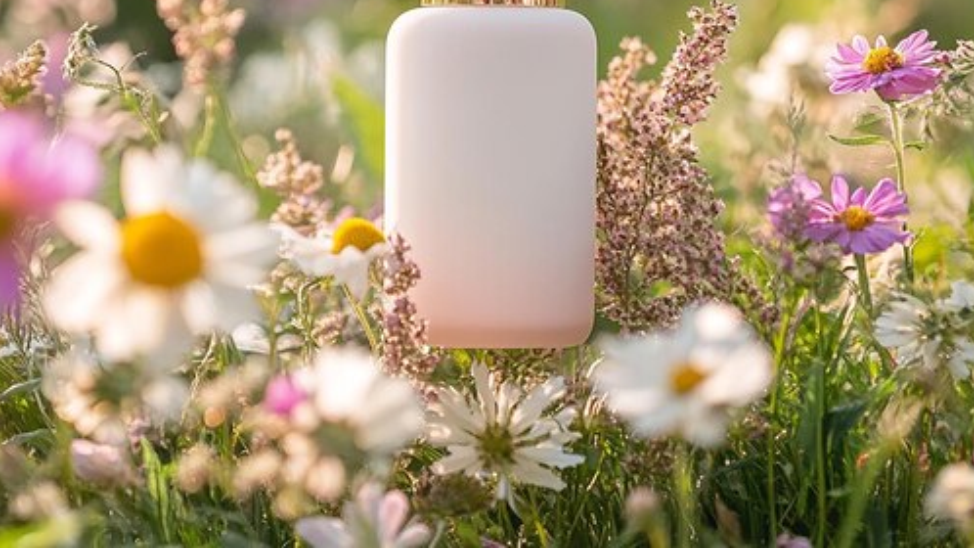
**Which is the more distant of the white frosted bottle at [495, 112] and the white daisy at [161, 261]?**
The white frosted bottle, I'd say.

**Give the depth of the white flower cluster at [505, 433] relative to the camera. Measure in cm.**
About 51.8 cm from the camera.

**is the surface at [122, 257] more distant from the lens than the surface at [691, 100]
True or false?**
false

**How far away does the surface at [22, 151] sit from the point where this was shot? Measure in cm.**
The camera is 45.2 cm from the surface at [22, 151].

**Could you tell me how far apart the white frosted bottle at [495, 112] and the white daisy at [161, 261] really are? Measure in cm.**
The distance is about 12.5 cm.

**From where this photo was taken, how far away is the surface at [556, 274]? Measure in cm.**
Estimated at 55.7 cm.

